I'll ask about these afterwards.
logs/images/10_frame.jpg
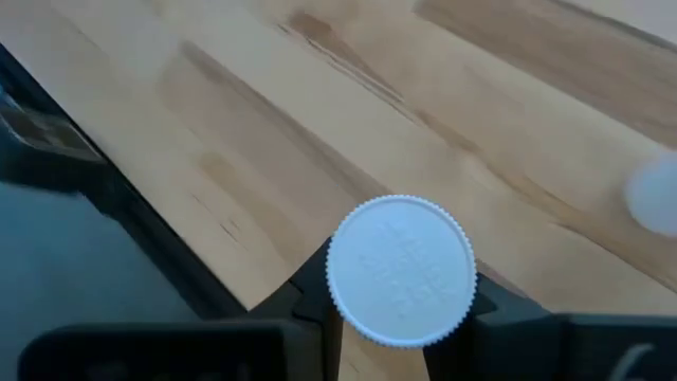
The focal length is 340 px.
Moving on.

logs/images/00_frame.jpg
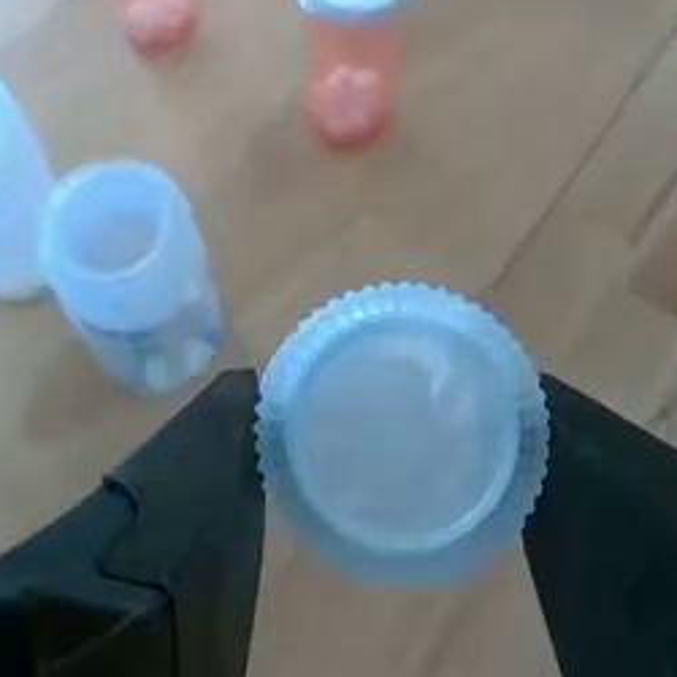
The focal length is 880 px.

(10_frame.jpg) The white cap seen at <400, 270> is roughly 0.027 meters across.
